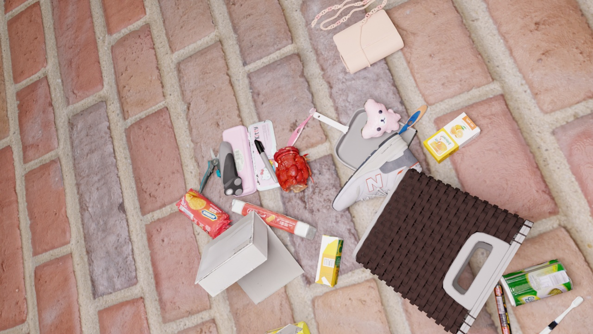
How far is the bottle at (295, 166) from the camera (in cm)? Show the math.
Edges: (294, 146), (294, 192)
Physical size ~ 12.0 cm
Size in pixels = 192 - 146 = 46 px
Focal length ~ 430 px
Distance = focal length * physical size / size in pixels = 430 * 12.0 / 46 = 112.2 cm
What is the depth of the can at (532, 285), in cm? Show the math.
Edges: (504, 291), (566, 271)
Physical size ~ 13.5 cm
Size in pixels = sqrt((566 - 504)**2 + (291 - 271)**2) = 65 px
Distance = focal length * physical size / size in pixels = 430 * 13.5 / 65 = 89.3 cm
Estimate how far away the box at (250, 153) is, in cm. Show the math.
Edges: (244, 126), (261, 191)
Physical size ~ 18.8 cm
Size in pixels = sqrt((261 - 244)**2 + (191 - 126)**2) = 67 px
Distance = focal length * physical size / size in pixels = 430 * 18.8 / 67 = 120.7 cm
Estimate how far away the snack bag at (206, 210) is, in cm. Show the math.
Edges: (184, 195), (225, 230)
Physical size ~ 15.3 cm
Size in pixels = sqrt((225 - 184)**2 + (230 - 195)**2) = 54 px
Distance = focal length * physical size / size in pixels = 430 * 15.3 / 54 = 121.8 cm
